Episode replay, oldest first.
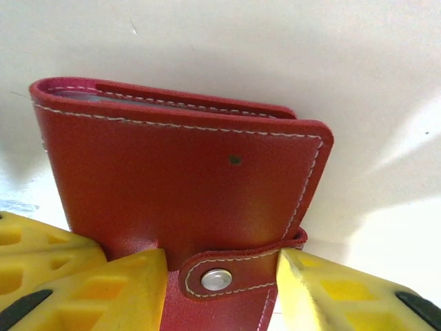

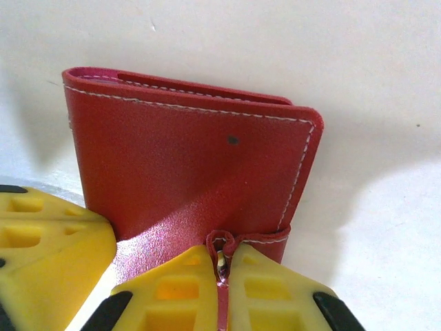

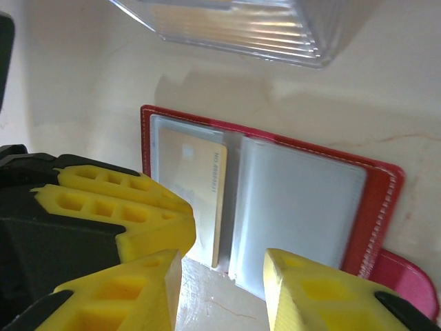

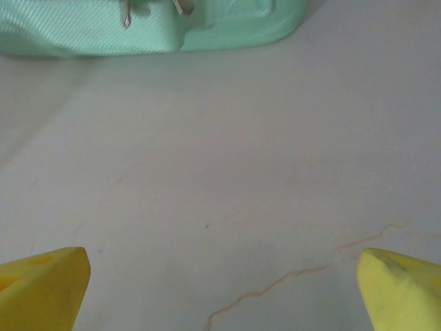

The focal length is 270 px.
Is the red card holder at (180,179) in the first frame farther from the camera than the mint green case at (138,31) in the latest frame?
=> No
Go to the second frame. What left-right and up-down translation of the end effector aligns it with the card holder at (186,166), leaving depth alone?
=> Left 1 centimeter, then up 3 centimeters
